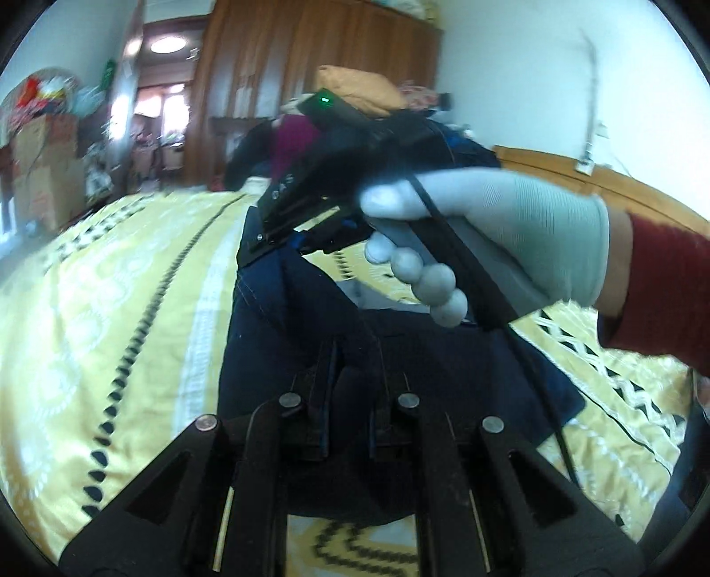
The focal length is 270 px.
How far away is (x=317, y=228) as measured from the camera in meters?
0.228

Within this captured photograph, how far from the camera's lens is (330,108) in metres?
0.152

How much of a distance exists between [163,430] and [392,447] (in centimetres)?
20.1

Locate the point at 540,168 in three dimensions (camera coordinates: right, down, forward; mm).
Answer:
(994, -609, 1078)

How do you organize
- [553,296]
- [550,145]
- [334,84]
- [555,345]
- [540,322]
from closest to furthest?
1. [553,296]
2. [555,345]
3. [540,322]
4. [550,145]
5. [334,84]

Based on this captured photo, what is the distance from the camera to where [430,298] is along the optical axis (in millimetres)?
133

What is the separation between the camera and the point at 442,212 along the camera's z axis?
12.2cm

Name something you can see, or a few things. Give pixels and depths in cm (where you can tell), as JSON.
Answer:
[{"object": "dark navy garment", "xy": [284, 320]}, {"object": "wooden headboard", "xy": [599, 182]}, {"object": "yellow patterned bedspread", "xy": [111, 311]}, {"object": "orange pillow", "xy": [355, 89], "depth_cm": 133.3}, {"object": "wardrobe", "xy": [311, 67], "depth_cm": 149.1}]

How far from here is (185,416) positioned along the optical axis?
0.179m

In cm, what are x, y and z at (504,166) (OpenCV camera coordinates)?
(91.2, -70.0, 132.3)

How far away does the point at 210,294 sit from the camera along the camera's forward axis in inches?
14.00

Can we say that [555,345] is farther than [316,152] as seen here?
Yes

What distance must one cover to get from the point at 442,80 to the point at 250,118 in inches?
63.45

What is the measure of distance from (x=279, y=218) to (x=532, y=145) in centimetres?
162.3

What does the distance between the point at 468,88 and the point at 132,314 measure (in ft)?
7.527

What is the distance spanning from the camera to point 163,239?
48.2 cm

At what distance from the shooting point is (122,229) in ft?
1.569

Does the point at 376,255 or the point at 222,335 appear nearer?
the point at 376,255
